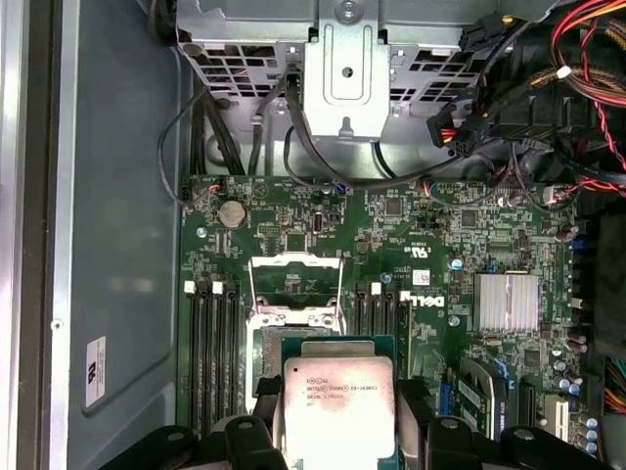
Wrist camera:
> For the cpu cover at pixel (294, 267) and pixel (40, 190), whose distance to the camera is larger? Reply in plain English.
That's the cpu cover at pixel (294, 267).
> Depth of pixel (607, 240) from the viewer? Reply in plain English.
262 millimeters or so.
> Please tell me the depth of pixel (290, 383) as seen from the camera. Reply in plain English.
Depth: 146 millimeters.
